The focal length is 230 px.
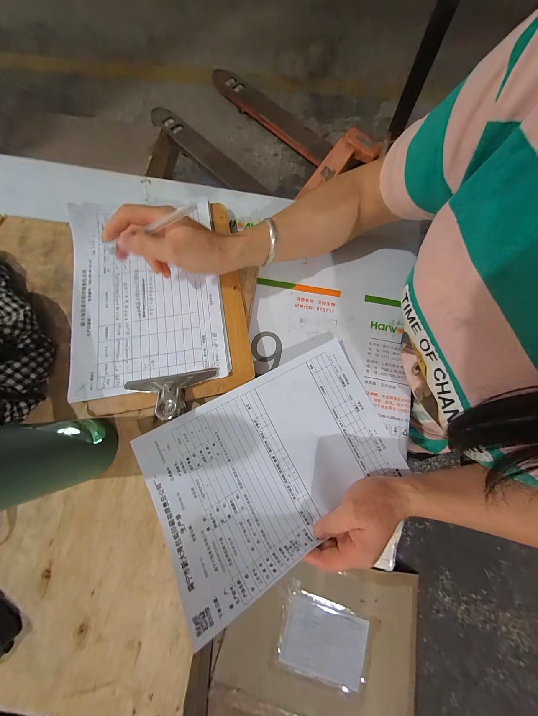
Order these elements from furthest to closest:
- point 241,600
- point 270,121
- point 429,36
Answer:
point 270,121, point 429,36, point 241,600

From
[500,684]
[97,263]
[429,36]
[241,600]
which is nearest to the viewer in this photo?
[241,600]

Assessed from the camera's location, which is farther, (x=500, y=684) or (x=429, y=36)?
(x=500, y=684)

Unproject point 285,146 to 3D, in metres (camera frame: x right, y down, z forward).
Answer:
(0.116, -1.443, 1.590)

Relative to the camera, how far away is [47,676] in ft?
0.794

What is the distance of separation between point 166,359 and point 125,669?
1.105ft

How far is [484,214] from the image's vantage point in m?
0.158

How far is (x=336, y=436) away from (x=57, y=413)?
369 mm

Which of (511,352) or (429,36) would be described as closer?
(511,352)

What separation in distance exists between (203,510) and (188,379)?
153 millimetres

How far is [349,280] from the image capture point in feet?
1.186

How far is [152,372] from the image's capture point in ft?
1.015

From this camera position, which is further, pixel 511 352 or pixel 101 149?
pixel 101 149

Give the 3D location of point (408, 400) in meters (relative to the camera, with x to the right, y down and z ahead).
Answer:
(0.192, 0.059, 0.322)

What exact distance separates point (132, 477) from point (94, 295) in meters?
0.257

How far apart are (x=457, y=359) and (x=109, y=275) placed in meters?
0.437

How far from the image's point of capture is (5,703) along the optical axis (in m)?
0.237

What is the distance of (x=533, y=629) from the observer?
1.048m

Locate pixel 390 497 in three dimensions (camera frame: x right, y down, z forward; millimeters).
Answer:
(129, 149, 248)

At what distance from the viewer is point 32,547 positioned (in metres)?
0.271

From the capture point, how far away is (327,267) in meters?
0.365

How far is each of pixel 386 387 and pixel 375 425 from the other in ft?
0.180

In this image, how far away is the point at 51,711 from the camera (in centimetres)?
23.7
